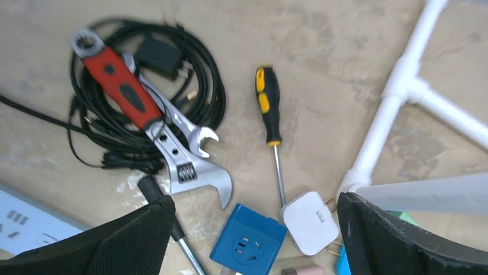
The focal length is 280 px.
[request] Does the white plug near column 311, row 221 have to be shifted right or left in the frame to come in line with the gripper?
[reply] Left
[request] Can you say whether moving the gripper left would take it toward the blue cube socket near column 248, row 243? (Y/N)
[reply] Y
